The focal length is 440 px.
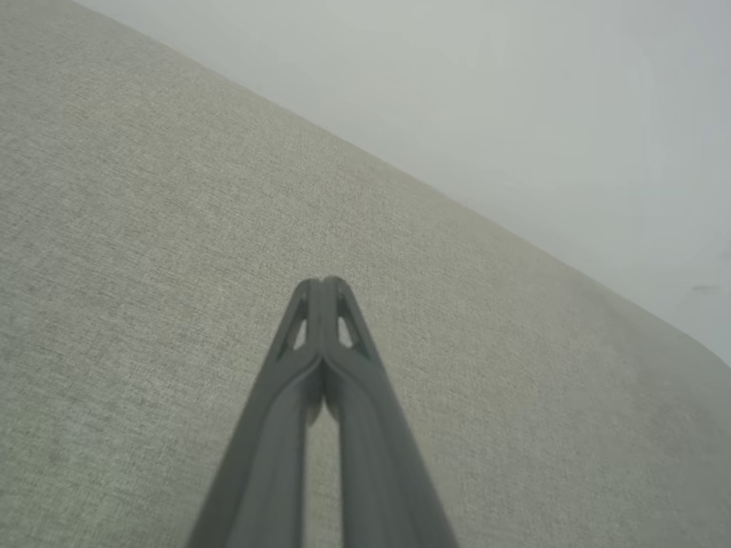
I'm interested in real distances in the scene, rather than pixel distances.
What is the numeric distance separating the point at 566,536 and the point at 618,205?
1.998ft

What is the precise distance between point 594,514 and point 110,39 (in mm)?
510

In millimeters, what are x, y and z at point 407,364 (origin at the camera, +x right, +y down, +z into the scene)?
(24, 54, 263)

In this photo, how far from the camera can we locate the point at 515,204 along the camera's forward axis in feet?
2.347

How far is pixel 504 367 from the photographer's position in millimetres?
310

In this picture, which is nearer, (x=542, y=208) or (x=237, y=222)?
(x=237, y=222)

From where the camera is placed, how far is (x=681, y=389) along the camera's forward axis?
17.60 inches

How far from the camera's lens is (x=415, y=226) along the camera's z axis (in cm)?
38.5

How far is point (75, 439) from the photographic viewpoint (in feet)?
0.503

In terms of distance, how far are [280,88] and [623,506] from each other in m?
0.600

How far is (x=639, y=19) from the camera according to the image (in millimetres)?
541

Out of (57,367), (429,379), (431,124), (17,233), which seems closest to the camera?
(57,367)

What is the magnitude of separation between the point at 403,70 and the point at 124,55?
1.187ft

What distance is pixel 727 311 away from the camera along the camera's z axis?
84.8cm

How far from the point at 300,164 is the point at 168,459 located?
0.835ft

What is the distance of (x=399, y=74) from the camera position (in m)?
0.592

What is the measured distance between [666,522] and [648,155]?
0.548m

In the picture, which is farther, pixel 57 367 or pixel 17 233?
pixel 17 233

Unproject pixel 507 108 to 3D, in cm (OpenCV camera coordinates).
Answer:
(20.1, -23.6, 61.7)

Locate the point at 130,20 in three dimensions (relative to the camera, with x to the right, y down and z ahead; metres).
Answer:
(-0.320, -0.346, 0.557)

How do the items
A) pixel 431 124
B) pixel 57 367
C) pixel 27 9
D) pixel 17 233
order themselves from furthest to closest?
pixel 431 124
pixel 27 9
pixel 17 233
pixel 57 367

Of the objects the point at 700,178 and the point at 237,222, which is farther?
the point at 700,178

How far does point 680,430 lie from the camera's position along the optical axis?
382 millimetres
